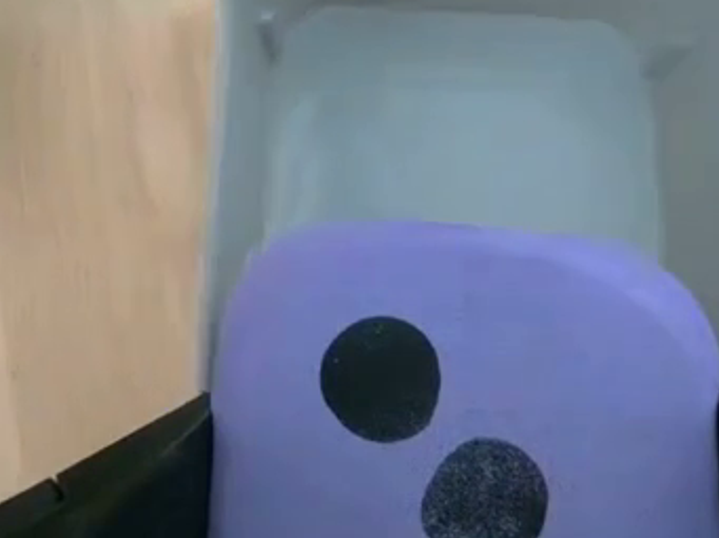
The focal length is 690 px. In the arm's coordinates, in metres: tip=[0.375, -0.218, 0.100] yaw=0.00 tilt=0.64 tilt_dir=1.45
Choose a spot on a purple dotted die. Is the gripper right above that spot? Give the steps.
Purple dotted die: at (450, 469)
Going straight down, the gripper lands at: (457, 416)
Error right in the image ≈ -0.003 m
Error up in the image ≈ -0.009 m
Image right, in the arm's axes = (cos(yaw), sin(yaw)) = (cos(0.00), sin(0.00)) = (1.000, 0.000)
Image up, in the arm's axes = (-sin(yaw), cos(yaw)) = (0.000, 1.000)
Move = error right * image right + error up * image up = -0.003 * (1.000, 0.000) + (-0.009) * (0.000, 1.000) = (-0.003, -0.009) m
Target = tip + move = (0.375, -0.218) + (-0.003, -0.009) = (0.372, -0.227) m
Distance to move = sqrt((-0.003)^2 + (-0.009)^2) = 0.009 m
Lined up (within 0.02 m)? 0.009 < 0.02, so yes
